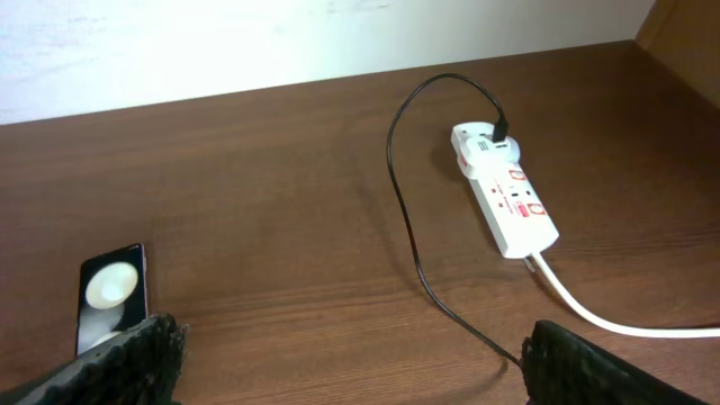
the spot at <513, 308> z distance from camera (centimetres) = 38
the spot at <622, 75> range from camera (centimetres) = 62
est. distance the spot at <314, 137> to the spot at <352, 320> (centimetres) = 29
camera-to-spot at <352, 320> distance (centimetres) = 38
farthest of the spot at <333, 101> and the spot at <639, 239> = spot at <333, 101>
